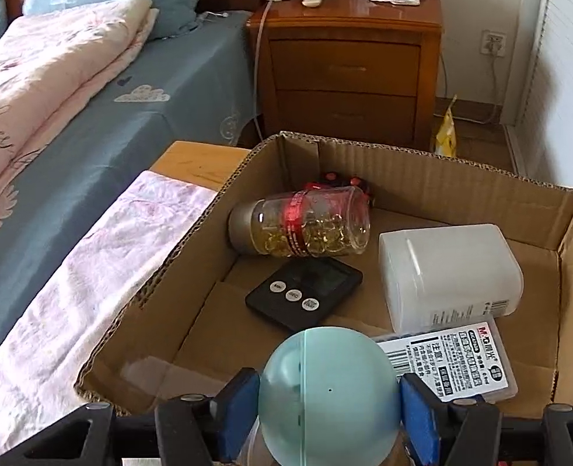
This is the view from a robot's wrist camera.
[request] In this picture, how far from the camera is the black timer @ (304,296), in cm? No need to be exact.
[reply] 28 cm
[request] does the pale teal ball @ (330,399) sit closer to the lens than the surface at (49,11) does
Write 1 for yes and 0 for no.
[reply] 1
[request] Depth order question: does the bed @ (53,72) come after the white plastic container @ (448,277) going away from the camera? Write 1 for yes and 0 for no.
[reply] 1
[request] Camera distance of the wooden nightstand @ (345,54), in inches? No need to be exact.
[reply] 40 in
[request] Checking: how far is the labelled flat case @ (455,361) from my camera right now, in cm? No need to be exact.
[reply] 23 cm
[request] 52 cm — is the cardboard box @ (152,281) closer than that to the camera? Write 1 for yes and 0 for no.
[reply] 1
